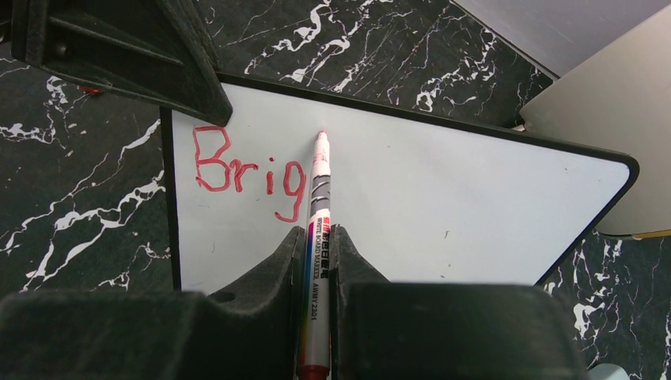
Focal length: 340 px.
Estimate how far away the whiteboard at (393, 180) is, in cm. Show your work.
Actual size: about 29.8 cm
Edge pixels: (175, 187), (634, 174)
Size in pixels = sqrt((634 - 175)^2 + (187 - 174)^2) = 459 px
Depth = focal length * actual size / size in pixels = 340 * 29.8 / 459 = 22.1 cm
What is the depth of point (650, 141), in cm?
28.3
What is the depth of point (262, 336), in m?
0.05
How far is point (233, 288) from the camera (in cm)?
8.1
